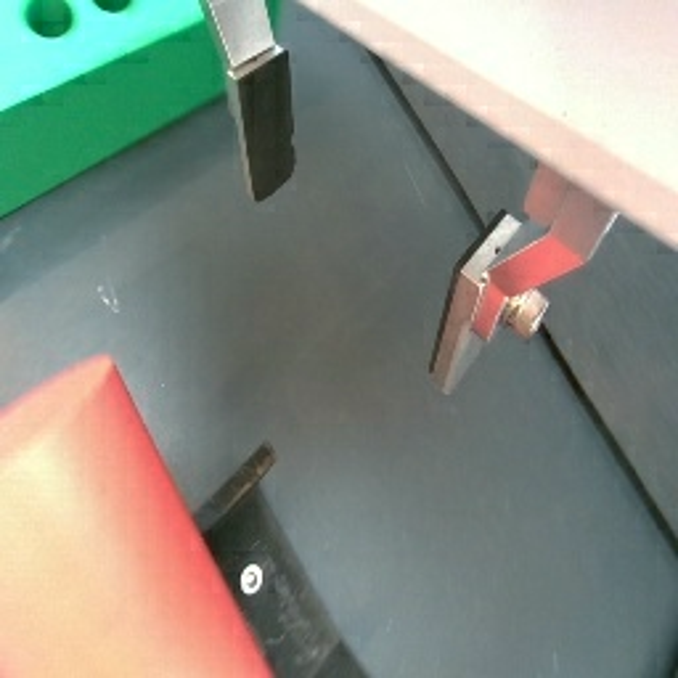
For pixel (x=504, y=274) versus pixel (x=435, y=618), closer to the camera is pixel (x=504, y=274).
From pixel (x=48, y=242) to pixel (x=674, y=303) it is 36.8cm.
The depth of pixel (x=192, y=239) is 24.2cm.
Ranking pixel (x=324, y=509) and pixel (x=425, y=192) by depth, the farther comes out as pixel (x=425, y=192).
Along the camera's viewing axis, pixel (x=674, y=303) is 25.7cm out.
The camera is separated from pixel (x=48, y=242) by 21.9cm.
